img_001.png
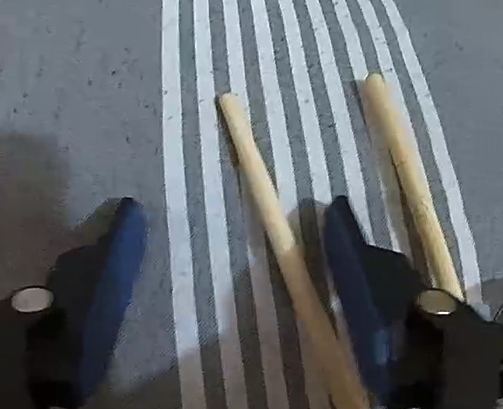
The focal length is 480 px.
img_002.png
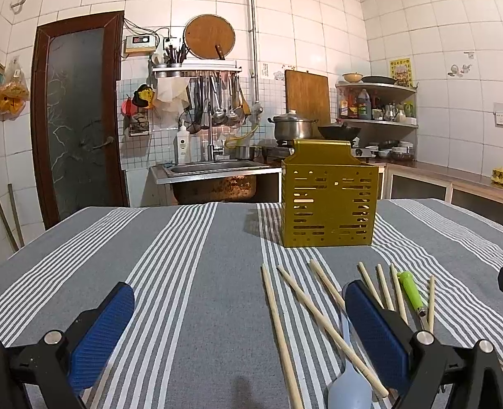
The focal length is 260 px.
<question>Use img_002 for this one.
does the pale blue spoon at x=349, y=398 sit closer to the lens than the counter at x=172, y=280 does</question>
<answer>Yes</answer>
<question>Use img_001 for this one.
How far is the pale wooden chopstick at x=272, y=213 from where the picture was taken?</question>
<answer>~12.6 centimetres</answer>
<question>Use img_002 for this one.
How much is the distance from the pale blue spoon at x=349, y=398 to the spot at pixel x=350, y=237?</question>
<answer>~28.9 centimetres</answer>
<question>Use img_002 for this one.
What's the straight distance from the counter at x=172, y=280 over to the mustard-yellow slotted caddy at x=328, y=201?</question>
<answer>~25.3 centimetres</answer>
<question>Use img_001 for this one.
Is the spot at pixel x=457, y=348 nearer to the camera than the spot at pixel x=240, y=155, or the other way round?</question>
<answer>The spot at pixel x=457, y=348</answer>
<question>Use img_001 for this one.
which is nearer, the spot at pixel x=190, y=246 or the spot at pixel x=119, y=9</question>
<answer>The spot at pixel x=190, y=246</answer>
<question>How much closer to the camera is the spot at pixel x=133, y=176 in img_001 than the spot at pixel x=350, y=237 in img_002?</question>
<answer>26.7 centimetres</answer>
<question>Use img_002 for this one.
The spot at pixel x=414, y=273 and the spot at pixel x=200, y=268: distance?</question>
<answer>~30.0 centimetres</answer>
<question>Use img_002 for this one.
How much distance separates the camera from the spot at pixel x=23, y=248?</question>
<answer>~34.4 centimetres</answer>
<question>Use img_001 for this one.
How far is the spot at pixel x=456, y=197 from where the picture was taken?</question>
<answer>~13.7 centimetres</answer>
